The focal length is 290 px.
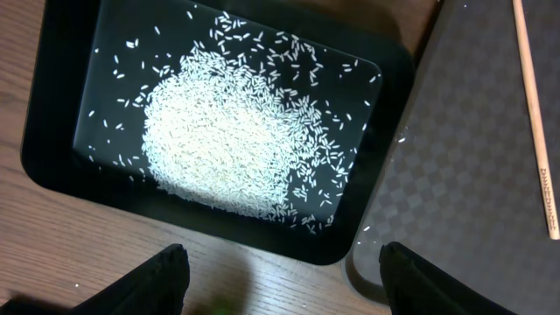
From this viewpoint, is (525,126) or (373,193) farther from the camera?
(525,126)

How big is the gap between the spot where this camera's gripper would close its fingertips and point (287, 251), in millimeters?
158

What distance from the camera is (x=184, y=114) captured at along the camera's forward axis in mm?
251

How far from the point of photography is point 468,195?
0.888 ft

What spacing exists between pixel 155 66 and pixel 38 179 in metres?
0.128

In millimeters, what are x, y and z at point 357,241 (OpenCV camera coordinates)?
(74, 82, 278)

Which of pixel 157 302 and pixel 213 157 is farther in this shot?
pixel 213 157

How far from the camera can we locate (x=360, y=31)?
0.683 feet

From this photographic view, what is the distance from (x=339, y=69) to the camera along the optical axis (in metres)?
0.248

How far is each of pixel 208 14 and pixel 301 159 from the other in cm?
14.8

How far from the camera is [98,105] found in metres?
0.250

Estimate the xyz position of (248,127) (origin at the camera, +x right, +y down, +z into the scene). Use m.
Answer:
(-0.029, -0.028, 0.254)

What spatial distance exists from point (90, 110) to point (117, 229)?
11.5 cm

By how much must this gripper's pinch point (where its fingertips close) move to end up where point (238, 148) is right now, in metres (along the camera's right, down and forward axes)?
(-0.038, -0.043, 0.161)

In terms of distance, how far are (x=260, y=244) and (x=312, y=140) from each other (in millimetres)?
102

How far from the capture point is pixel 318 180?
26.5cm

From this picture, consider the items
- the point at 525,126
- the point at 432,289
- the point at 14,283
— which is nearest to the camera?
the point at 432,289

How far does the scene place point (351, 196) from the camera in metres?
0.264

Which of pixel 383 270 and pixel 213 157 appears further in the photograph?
pixel 213 157

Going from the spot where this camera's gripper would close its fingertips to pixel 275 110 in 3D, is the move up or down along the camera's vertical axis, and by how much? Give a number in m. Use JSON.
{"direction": "up", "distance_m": 0.076}

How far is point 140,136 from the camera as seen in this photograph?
25.5 centimetres

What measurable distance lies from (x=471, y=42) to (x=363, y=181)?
0.506 feet

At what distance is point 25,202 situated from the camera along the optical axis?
267mm

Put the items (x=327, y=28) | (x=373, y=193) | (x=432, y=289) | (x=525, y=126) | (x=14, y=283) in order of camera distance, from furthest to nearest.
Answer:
1. (x=14, y=283)
2. (x=525, y=126)
3. (x=373, y=193)
4. (x=327, y=28)
5. (x=432, y=289)

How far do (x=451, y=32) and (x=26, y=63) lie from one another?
0.373 metres

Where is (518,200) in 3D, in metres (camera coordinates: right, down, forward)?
(0.229, 0.041, 0.272)

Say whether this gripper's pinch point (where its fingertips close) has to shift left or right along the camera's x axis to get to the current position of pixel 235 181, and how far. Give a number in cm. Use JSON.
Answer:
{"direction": "left", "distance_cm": 4.1}
